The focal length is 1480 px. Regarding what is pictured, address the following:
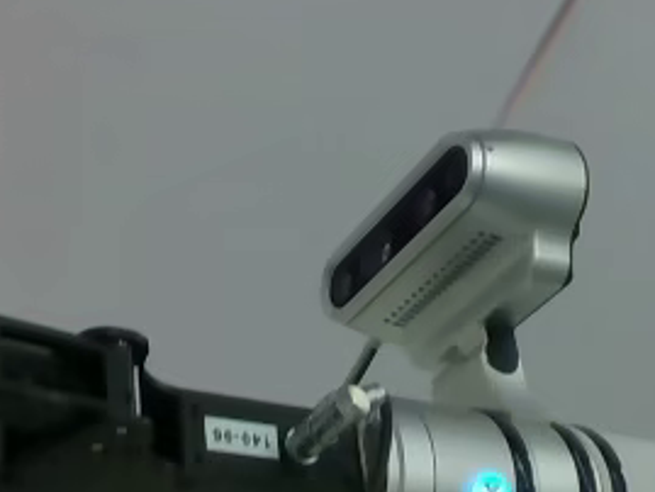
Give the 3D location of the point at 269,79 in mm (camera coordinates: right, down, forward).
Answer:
(-35, -99, 895)

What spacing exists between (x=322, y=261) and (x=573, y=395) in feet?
0.536

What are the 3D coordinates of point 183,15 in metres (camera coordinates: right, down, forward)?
(-0.088, -0.140, 0.917)

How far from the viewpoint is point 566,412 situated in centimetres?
82.0

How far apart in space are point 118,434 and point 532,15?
1.705ft

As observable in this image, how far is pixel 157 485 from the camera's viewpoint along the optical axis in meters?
0.423

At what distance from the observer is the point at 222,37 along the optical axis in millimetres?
908

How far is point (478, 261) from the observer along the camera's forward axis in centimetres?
47.2

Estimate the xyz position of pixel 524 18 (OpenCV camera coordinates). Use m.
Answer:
(0.112, -0.130, 0.866)

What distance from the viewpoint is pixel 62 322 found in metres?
0.903

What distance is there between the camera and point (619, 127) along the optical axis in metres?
0.842

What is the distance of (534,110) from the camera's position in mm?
853

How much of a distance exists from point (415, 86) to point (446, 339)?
1.295 feet

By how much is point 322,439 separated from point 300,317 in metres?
0.429

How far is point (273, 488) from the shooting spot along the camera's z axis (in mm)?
430

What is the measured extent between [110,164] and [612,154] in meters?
0.300

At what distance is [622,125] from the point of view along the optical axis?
2.762ft

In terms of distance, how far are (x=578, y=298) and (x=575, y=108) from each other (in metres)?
0.108
